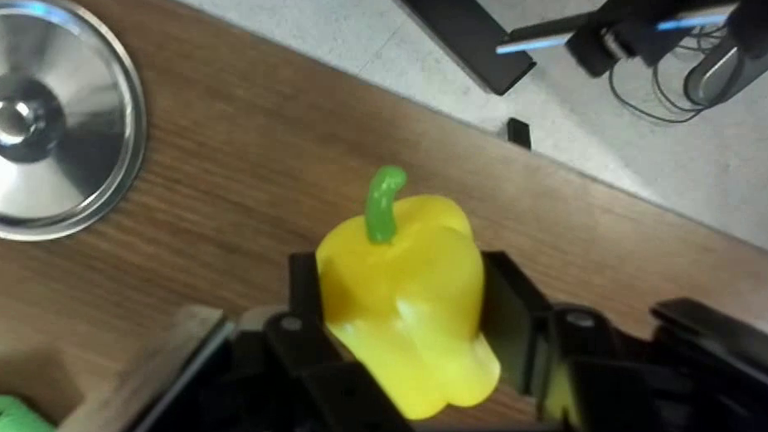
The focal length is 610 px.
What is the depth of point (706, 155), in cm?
99.5
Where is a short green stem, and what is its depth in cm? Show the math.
Position in the image: (389, 180)
Opposite edges: (376, 242), (391, 166)
Apparent span = sqrt((391 - 376)**2 + (242 - 166)**2) = 77 px
Actual span ~ 2.1 cm
Distance = focal length * actual span / apparent span = 610 * 2.1 / 77 = 16.6 cm
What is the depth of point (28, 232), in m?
0.25
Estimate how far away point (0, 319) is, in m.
0.27
